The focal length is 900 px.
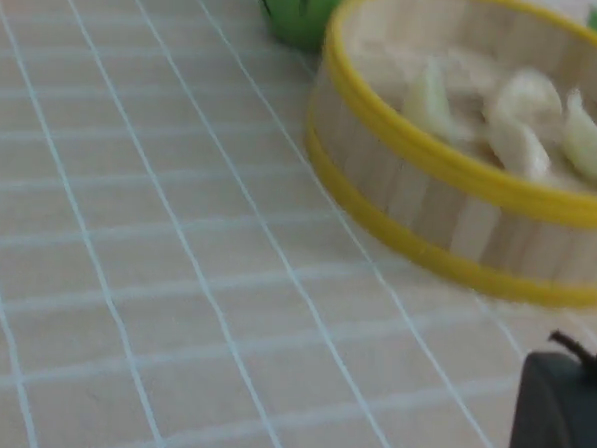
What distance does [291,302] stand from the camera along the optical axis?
44.0 cm

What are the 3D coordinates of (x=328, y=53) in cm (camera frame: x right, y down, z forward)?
(1.7, -9.5, 50.0)

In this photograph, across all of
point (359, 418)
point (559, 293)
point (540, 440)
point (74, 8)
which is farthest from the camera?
point (74, 8)

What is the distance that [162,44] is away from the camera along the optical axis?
0.575 metres

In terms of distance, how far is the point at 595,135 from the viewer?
0.526m

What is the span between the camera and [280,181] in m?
0.506

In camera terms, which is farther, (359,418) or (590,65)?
(590,65)

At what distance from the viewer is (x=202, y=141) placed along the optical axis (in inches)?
20.21

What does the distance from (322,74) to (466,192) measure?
108 millimetres

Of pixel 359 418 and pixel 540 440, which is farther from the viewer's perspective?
pixel 359 418

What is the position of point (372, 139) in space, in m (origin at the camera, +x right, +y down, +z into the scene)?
(0.039, -0.045, 0.478)

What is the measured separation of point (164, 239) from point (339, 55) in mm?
140

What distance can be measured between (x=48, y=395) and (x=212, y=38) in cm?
30.9

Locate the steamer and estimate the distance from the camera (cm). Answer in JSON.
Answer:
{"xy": [484, 220], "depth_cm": 46.4}

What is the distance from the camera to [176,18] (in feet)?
1.977

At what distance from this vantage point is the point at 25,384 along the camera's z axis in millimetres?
362

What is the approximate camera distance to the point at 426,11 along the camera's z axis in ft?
1.980

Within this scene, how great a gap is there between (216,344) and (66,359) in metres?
0.068
